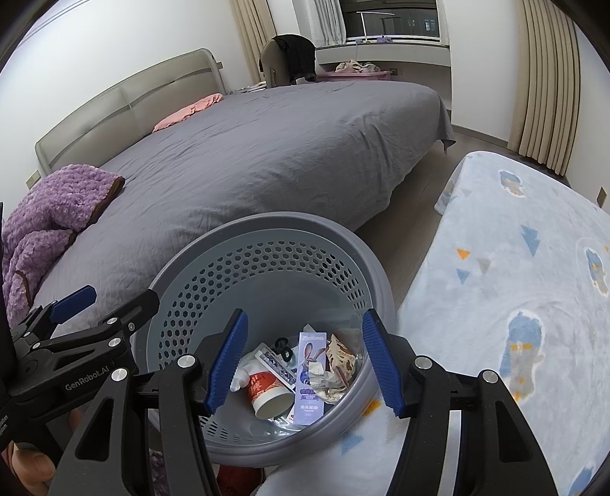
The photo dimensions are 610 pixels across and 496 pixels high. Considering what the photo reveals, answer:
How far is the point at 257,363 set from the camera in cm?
36.3

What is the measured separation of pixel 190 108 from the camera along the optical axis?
1.618 metres

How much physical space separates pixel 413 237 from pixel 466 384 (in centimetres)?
89.5

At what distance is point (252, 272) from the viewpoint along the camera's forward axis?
33.7 cm

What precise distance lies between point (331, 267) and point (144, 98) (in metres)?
2.296

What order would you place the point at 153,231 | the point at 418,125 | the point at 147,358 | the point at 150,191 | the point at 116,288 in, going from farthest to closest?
the point at 418,125 → the point at 150,191 → the point at 153,231 → the point at 116,288 → the point at 147,358

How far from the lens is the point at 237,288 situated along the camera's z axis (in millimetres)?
339

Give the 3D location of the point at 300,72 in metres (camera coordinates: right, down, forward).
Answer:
(-0.035, -1.469, 1.617)

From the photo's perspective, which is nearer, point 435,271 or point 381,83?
point 435,271

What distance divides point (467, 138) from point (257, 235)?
1977 millimetres

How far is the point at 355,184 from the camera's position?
0.548 m

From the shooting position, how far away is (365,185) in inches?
22.84

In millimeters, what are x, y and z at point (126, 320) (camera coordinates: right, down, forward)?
(-103, 40, 105)

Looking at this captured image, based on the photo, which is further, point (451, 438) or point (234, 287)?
point (234, 287)

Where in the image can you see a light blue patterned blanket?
(518, 287)

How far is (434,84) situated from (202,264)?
2578 mm

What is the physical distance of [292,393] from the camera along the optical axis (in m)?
0.328

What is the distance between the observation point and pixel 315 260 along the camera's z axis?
11.61 inches
